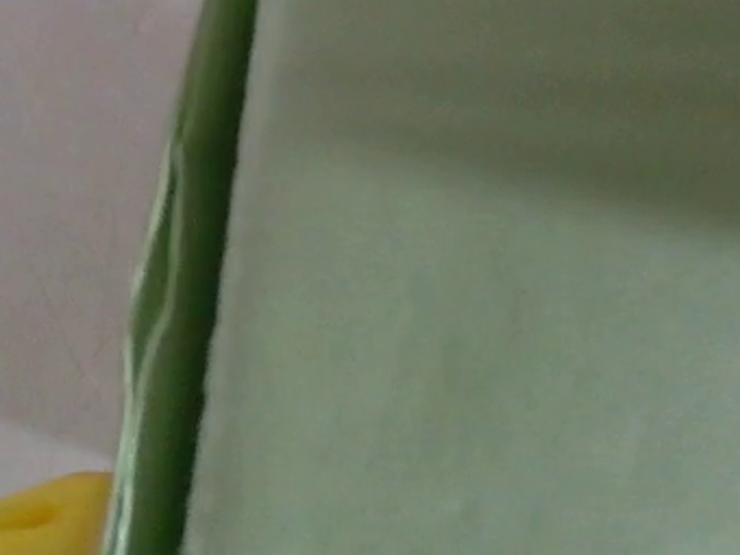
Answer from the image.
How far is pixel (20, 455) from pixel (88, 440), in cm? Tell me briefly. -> It comes to 1.2 cm.
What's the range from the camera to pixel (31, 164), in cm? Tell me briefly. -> Close to 14.8 cm.
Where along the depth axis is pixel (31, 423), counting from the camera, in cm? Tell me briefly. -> The camera is 13.8 cm from pixel (31, 423).
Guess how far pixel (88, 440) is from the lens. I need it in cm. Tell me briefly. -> 13.6 cm, roughly.
